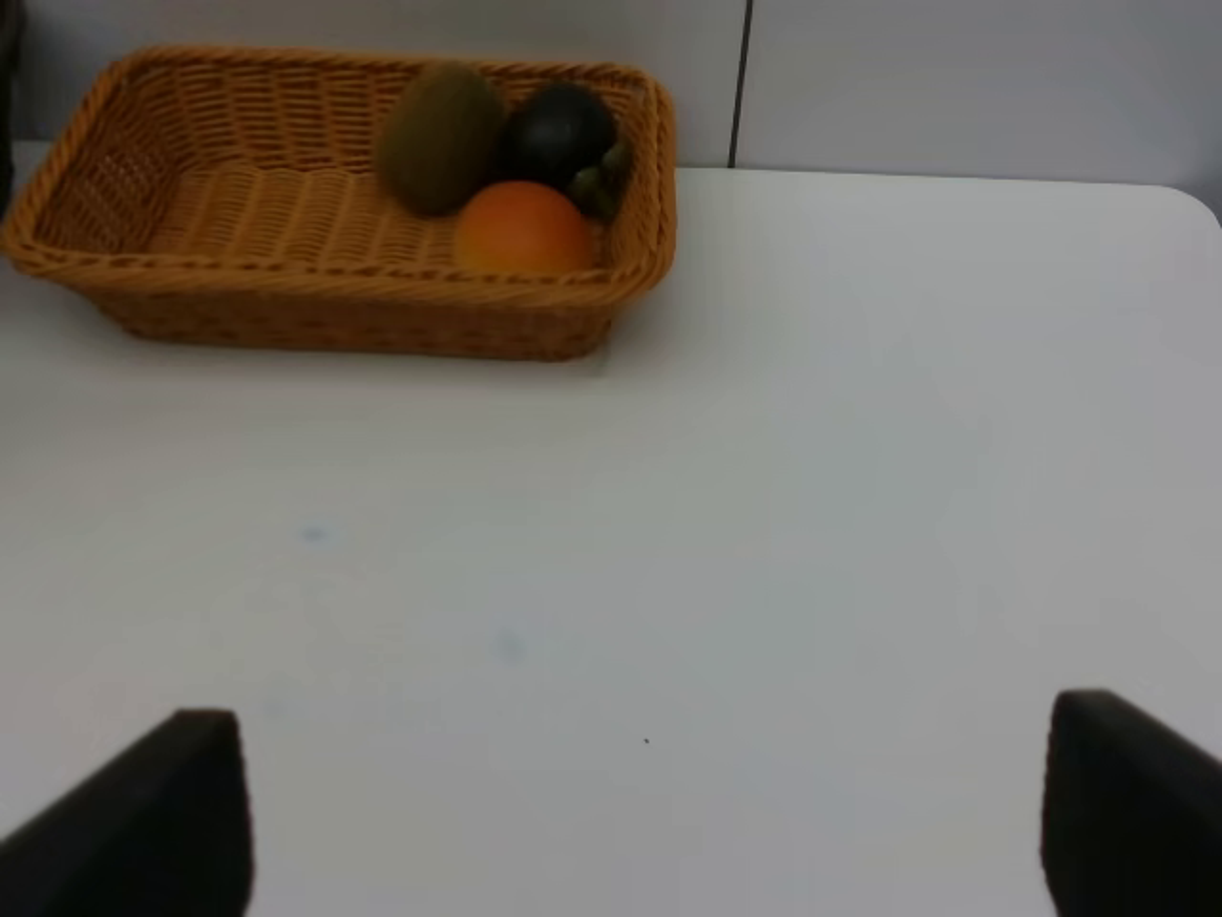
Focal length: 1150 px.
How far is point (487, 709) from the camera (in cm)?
46.4
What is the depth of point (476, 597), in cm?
50.2
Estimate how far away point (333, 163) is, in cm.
72.5
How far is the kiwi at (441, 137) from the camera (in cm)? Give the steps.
True size: about 8.5 cm
Opposite edges: (400, 200), (483, 76)
Size in the image = sqrt((483 - 400)^2 + (200 - 76)^2) = 149 px
Distance from the camera = focal length * true size / size in the image = 1150 * 8.5 / 149 = 65.6 cm
